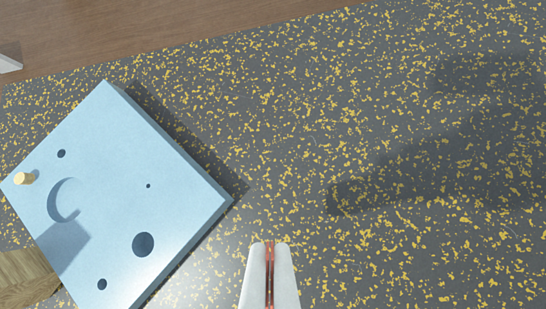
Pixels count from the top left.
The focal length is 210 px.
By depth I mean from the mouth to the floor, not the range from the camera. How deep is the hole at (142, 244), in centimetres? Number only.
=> 1.4
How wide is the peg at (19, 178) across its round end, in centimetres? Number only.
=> 1.1
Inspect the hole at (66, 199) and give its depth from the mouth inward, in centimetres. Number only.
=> 0.5
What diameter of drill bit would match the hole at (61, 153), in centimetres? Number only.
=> 0.9
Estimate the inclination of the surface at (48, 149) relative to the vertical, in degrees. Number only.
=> 90
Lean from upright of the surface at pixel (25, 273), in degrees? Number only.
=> 0
